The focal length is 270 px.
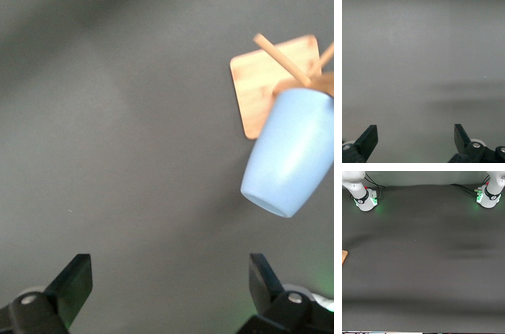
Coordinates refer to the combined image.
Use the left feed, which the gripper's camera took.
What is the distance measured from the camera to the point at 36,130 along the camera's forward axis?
2.093 ft

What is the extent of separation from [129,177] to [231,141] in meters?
0.24

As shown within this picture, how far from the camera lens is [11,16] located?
0.58m

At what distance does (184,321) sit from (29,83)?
0.69 metres

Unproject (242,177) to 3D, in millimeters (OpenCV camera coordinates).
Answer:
(161, 21, 565)

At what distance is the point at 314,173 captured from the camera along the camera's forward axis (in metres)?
0.22

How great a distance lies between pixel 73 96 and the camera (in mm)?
596

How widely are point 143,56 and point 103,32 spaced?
0.09 m

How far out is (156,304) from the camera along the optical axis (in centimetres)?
70.3

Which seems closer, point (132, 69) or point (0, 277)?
point (132, 69)

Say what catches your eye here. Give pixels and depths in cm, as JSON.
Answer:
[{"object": "cup", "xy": [297, 152], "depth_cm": 22.0}]

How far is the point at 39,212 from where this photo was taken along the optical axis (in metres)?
0.70

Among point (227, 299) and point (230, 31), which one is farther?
point (227, 299)

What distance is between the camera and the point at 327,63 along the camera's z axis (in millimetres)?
475

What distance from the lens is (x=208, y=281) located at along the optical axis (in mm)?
652

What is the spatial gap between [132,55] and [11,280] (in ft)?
2.31

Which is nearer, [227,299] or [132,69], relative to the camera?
[132,69]

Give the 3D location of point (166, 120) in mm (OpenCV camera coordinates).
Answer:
(0, -98, 567)
